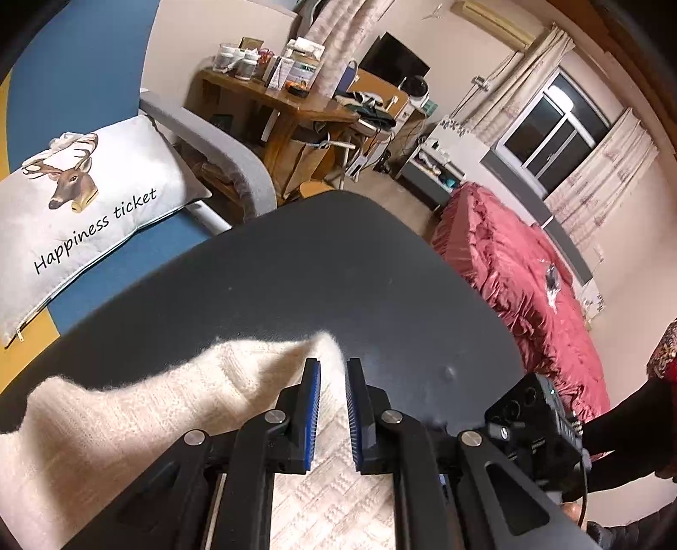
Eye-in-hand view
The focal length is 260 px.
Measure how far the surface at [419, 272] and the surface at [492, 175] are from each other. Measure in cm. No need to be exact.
About 251 cm, straight-line.
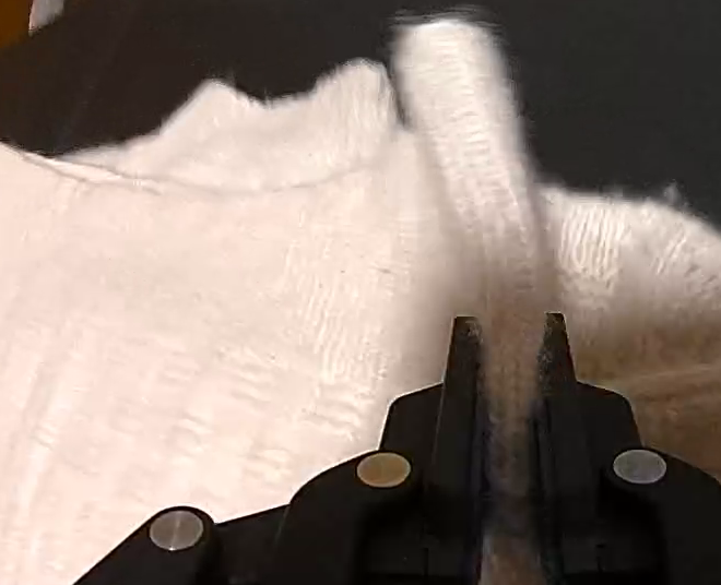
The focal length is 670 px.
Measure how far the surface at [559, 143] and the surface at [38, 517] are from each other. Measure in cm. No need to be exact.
About 22 cm, straight-line.
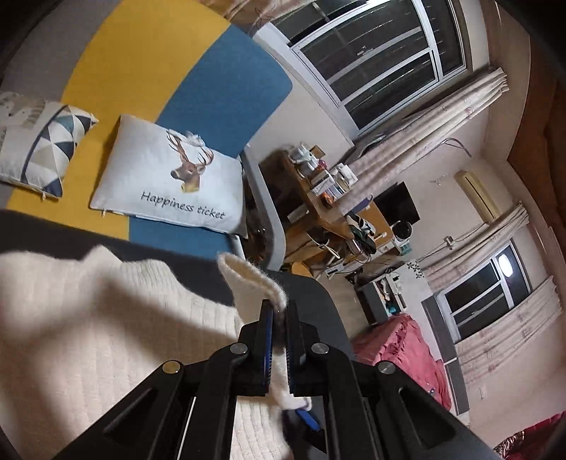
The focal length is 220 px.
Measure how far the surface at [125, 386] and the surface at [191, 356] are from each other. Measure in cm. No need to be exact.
About 11 cm, straight-line.
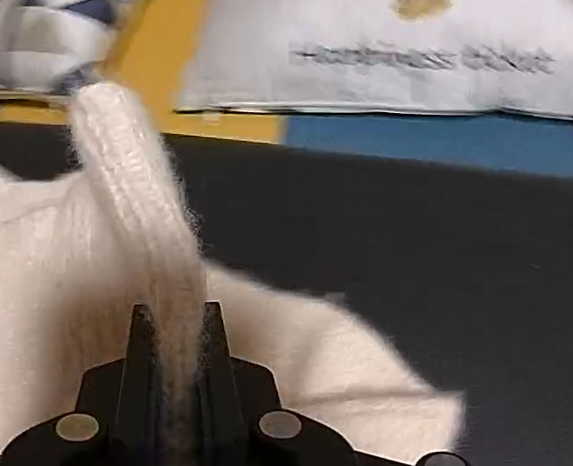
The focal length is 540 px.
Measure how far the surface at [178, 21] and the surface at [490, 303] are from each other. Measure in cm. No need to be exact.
About 62 cm, straight-line.
